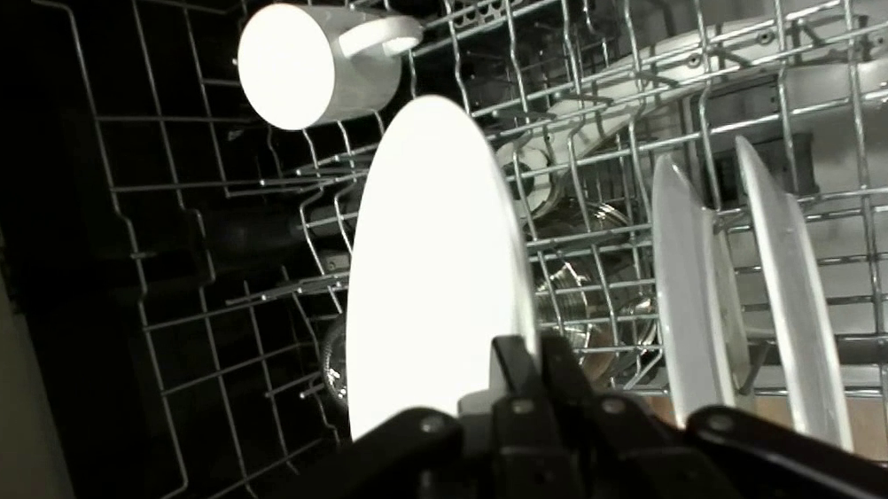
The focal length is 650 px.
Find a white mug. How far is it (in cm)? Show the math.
Location: (291, 66)
Opposite edges: (236, 65), (402, 72)
Span in the image = √((402 - 236)² + (72 - 65)²) = 166 px
True span ≈ 12.2 cm
Distance = focal length × true span / span in the image = 650 × 12.2 / 166 = 47.8 cm
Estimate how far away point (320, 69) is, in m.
0.439
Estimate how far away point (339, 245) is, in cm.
62.0
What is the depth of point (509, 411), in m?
0.127
